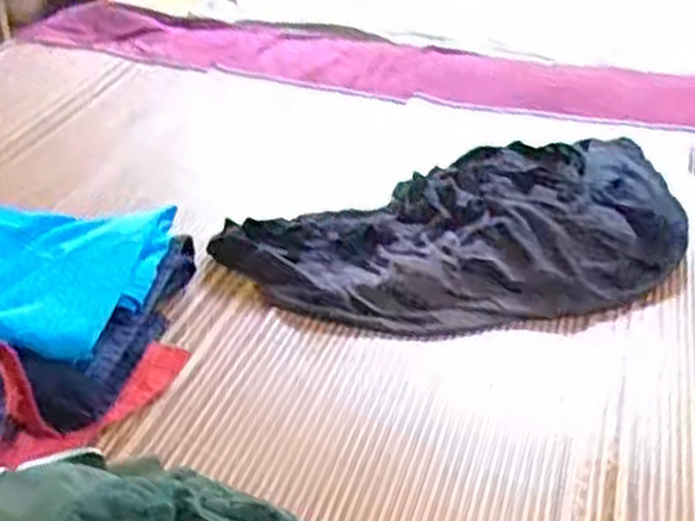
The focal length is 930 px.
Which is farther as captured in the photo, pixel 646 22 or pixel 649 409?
pixel 646 22

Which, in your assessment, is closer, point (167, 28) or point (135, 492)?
point (135, 492)

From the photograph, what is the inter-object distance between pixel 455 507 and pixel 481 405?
102mm

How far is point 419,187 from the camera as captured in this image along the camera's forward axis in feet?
3.107

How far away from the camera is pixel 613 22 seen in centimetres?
161.3

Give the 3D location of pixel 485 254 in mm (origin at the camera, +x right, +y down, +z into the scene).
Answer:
(121, -5, 823)

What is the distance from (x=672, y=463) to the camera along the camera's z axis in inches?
25.02

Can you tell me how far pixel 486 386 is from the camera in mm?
701

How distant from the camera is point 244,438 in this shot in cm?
64.7

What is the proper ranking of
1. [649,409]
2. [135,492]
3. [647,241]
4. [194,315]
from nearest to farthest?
[135,492]
[649,409]
[194,315]
[647,241]

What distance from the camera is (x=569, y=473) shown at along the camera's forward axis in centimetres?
62.6

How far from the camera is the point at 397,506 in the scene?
0.602 metres

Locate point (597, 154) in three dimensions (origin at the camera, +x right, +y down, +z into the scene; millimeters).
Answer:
(260, -110, 986)

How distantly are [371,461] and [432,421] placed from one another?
62 mm

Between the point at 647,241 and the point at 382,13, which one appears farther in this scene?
the point at 382,13

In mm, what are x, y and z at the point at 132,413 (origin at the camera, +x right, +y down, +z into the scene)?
(-151, 107, 650)

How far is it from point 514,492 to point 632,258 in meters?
0.300

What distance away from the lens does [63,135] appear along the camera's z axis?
103.5cm

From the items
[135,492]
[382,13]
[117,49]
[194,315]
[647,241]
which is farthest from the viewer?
[382,13]

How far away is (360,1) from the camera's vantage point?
1.624m

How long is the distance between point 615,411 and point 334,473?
0.688ft

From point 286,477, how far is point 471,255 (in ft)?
0.952

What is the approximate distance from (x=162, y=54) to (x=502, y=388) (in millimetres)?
741
